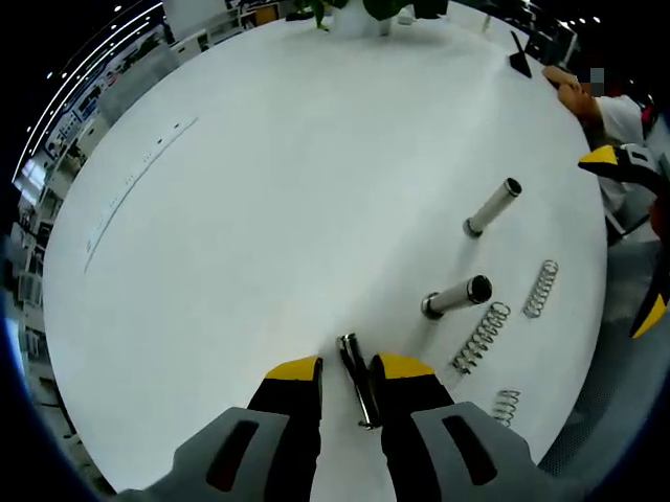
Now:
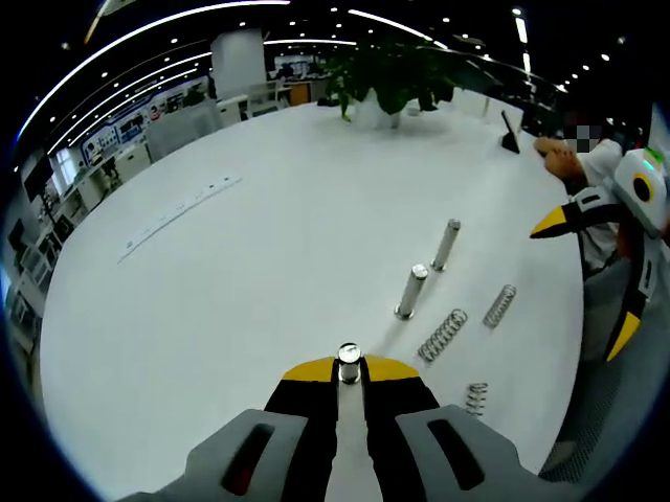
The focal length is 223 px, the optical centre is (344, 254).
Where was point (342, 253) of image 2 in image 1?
[340, 216]
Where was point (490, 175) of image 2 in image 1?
[509, 98]
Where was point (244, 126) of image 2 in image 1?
[203, 56]
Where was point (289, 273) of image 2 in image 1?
[267, 259]
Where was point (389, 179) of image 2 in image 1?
[391, 95]
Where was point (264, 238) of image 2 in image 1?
[226, 205]
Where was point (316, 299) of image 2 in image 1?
[312, 298]
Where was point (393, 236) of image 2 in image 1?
[409, 182]
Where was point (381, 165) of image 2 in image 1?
[376, 78]
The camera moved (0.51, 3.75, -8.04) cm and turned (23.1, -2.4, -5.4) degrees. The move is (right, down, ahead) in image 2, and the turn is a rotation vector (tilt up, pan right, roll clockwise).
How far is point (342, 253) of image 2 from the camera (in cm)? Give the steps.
Match in image 1: (340, 216)
Lens distortion: small
Corrected for the turn = (340, 216) rotated by (-23.1, 2.4, 5.4) degrees = (349, 307)
Disparity in y = 307 - 253 = 54 px
Pixels from centre = 307 - 254 = 53 px
Depth = (focal length · move down - pixels from centre · move ahead) / disparity = (223 · 3.75 - 53 · (-8.04)) / 54 = (836.25 - (-426.12)) / 54 = 1262.37 / 54 = 23.4 cm
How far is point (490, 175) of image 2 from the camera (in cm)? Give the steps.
Match in image 1: (509, 98)
Lens distortion: too large to triangulate
Depth by eye ≈ 38.5 cm
